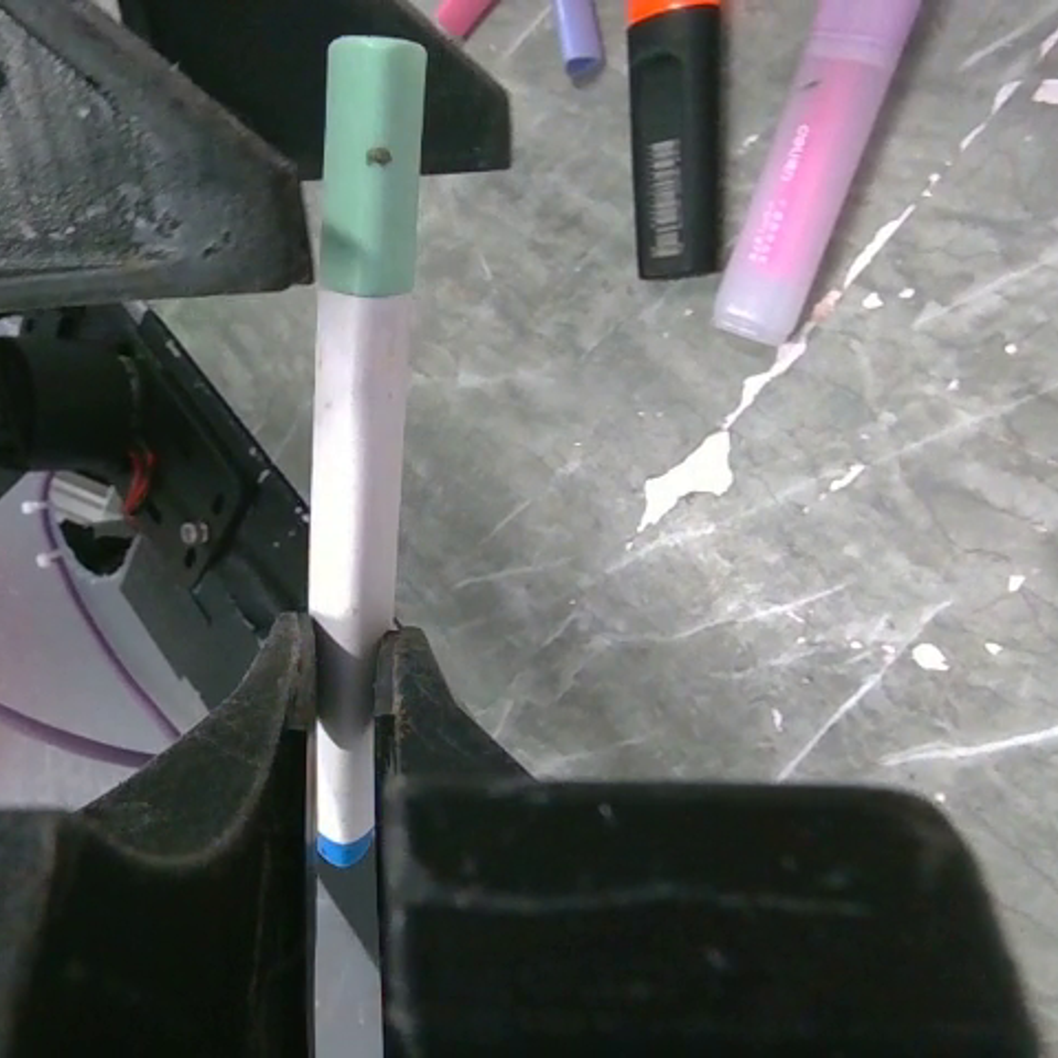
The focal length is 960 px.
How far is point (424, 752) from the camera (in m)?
0.090
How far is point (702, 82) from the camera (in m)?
0.267
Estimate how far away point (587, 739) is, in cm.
32.7
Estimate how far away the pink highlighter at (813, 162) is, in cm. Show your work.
Physical size: about 2.3 cm
Endpoints: (769, 146), (851, 177)
Size in pixels = sqrt((851 - 769)^2 + (177 - 146)^2) = 88 px
Distance from the camera = focal length * physical size / size in pixels = 960 * 2.3 / 88 = 25.1 cm
